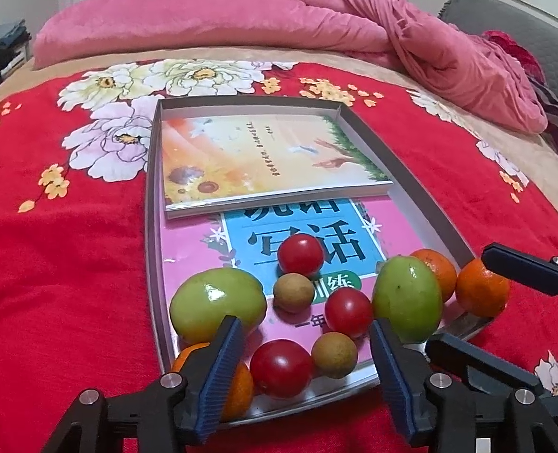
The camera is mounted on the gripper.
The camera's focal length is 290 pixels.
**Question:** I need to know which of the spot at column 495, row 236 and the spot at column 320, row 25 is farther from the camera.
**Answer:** The spot at column 320, row 25.

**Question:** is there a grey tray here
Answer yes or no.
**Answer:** Yes.

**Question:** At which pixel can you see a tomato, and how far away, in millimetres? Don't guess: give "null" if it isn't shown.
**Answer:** column 280, row 368, 122 millimeters

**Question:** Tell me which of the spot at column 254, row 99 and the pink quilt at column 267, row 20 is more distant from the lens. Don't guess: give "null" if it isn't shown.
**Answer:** The pink quilt at column 267, row 20.

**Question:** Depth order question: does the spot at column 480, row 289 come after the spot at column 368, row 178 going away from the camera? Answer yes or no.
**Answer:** No.

